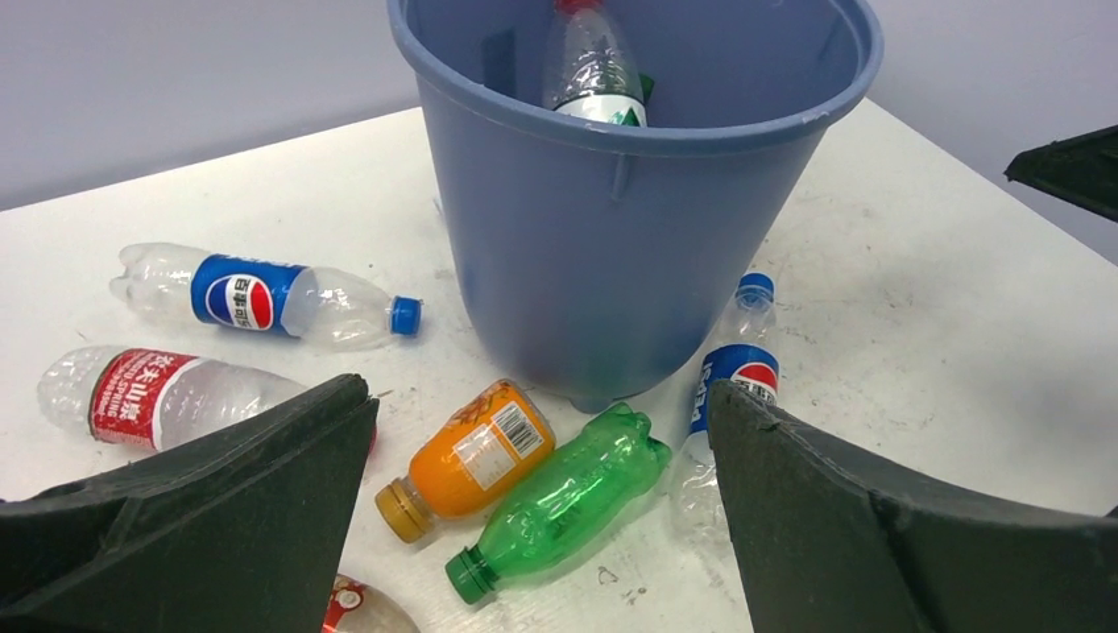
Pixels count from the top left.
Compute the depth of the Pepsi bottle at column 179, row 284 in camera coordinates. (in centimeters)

44.0

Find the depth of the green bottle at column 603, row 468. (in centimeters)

36.7

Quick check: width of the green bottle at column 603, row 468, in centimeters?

5.7

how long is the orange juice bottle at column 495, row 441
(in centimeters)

11.8

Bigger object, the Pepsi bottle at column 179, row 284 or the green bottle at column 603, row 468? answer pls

Pepsi bottle

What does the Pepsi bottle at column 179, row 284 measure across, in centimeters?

5.4

